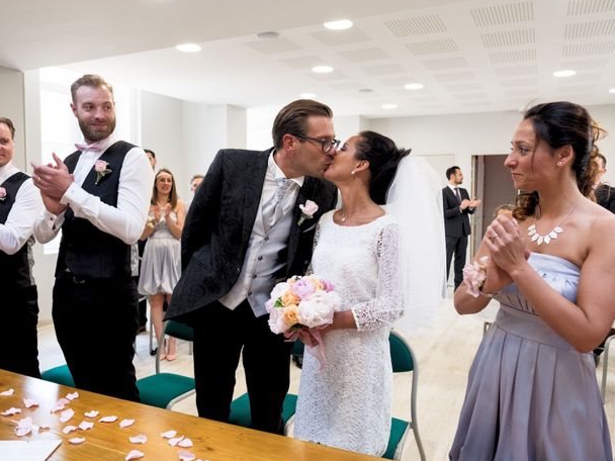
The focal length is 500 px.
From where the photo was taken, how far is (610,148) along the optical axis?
941 cm

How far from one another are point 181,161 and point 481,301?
7.77 m

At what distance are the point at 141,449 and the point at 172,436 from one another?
3.5 inches

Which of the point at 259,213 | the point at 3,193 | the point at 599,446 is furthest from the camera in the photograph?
the point at 3,193

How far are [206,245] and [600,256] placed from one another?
134 cm

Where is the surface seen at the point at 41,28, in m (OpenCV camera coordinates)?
(-2.11, -1.60, 3.96)

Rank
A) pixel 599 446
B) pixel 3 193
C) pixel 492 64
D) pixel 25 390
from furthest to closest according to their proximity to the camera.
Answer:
pixel 492 64 > pixel 3 193 > pixel 25 390 > pixel 599 446

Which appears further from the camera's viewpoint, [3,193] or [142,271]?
[142,271]

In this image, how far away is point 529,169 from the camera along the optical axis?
145 cm

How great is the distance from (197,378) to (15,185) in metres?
1.50

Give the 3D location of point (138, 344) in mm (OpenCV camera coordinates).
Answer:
(-1767, 1186, 5221)

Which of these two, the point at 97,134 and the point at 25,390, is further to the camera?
the point at 97,134

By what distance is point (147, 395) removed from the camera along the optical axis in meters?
2.51

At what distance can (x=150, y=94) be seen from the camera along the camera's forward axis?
793cm

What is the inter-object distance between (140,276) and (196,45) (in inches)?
95.3

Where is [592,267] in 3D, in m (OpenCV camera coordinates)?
(0.74, 0.10, 1.31)

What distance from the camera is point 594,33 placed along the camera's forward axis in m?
4.95

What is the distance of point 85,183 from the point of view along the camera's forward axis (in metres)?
2.10

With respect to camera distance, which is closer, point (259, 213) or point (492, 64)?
point (259, 213)

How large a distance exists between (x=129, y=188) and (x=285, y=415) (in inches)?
48.0

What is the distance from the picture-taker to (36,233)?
2.15 m

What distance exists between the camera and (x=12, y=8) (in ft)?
11.5

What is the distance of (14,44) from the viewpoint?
4371 millimetres
